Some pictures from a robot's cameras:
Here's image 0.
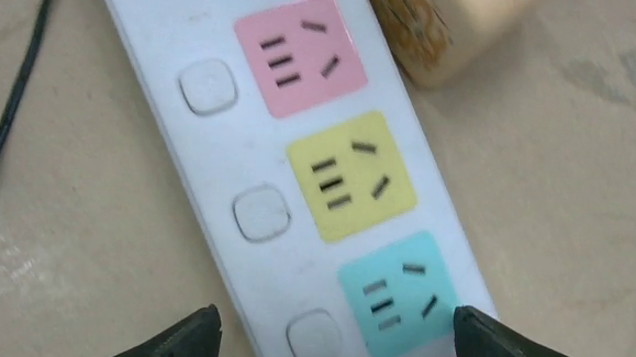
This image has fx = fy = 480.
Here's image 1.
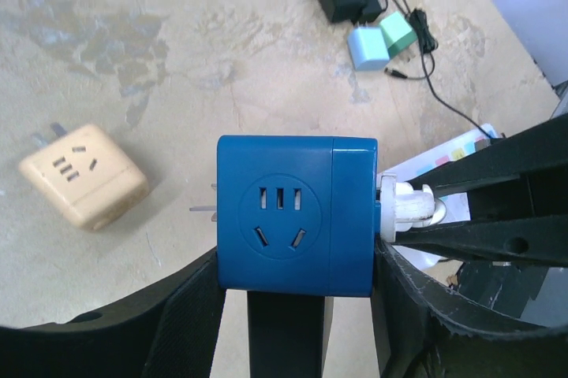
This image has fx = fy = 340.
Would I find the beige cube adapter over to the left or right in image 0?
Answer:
right
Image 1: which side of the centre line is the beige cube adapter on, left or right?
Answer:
left
